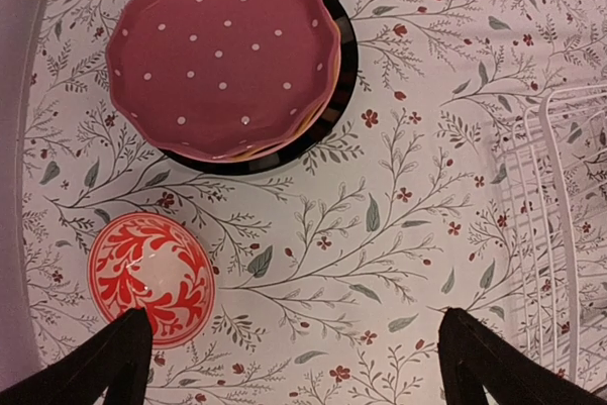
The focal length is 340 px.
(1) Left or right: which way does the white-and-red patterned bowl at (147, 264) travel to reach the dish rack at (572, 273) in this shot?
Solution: right
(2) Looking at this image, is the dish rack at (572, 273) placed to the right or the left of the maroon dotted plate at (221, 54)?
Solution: right
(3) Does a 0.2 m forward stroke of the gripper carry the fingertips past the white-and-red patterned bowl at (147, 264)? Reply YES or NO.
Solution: YES
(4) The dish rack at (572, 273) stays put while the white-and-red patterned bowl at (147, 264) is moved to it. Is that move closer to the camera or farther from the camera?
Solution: closer
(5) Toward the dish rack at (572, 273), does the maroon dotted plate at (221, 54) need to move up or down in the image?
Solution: down
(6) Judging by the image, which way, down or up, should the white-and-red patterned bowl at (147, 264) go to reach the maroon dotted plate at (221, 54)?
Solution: up
